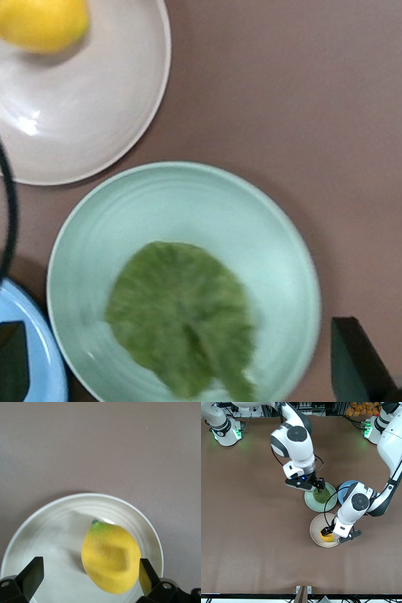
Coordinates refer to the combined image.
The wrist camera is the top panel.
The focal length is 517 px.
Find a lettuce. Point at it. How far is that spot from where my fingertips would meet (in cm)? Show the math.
Where the fingertips would meet: at (182, 325), depth ≈ 16.4 cm
Lettuce: at (180, 317), depth ≈ 36.9 cm
Forward = object depth - fingertip depth = 36.9 - 16.4 = 20.5 cm
Right of the fingertips ≈ -1.5 cm
Down from the fingertips ≈ 6.9 cm
Distance = sqrt(forward^2 + right^2 + down^2) = sqrt(20.5^2 + (-1.5)^2 + 6.9^2) = 21.7 cm
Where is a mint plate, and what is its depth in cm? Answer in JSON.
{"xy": [187, 201], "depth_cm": 37.2}
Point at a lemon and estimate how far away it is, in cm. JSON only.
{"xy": [29, 3], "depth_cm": 33.4}
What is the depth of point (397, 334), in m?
0.365
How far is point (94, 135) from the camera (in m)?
0.385
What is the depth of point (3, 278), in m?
0.397
